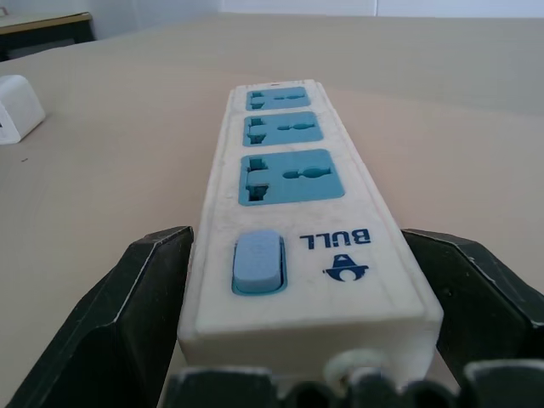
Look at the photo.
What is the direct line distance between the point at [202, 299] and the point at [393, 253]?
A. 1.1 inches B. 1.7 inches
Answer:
B
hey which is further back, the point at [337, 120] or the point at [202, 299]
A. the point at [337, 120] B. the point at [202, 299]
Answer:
A
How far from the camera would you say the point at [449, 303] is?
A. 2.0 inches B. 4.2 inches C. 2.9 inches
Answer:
C
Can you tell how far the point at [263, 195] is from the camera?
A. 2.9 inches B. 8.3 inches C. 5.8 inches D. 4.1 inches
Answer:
D
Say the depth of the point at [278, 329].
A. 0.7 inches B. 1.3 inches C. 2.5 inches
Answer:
C
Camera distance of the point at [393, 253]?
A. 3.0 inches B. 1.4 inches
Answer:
A
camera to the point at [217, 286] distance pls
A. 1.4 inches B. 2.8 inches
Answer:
B
